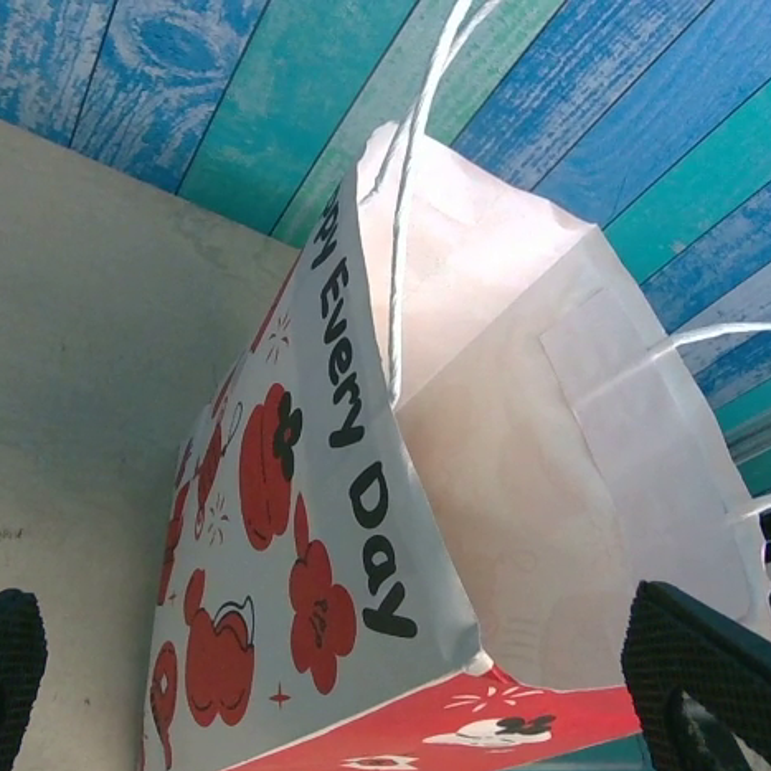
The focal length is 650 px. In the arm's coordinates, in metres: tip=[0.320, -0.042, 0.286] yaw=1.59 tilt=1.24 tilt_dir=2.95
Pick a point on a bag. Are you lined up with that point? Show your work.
Bag: at (398, 586)
Going straight down, the gripper lands: below the picture
Gap right in the picture ~ 0.036 m
Gap up in the picture ~ 0.025 m
Picture right, in the arm's axes = (cos(yaw), sin(yaw)) = (cos(1.59), sin(1.59)) = (-0.019, 1.000)
Picture up, in the arm's axes = (-sin(yaw), cos(yaw)) = (-1.000, -0.019)
Move = gap right * picture right + gap up * picture up = 0.036 * (-0.019, 1.000) + 0.025 * (-1.000, -0.019) = (-0.026, 0.036) m
Target = tip + move = (0.320, -0.042) + (-0.026, 0.036) = (0.294, -0.006) m
Distance to move = sqrt((-0.026)**2 + 0.036**2) = 0.044 m
Lined up (within 0.02 m)? 0.044 >= 0.02, so no
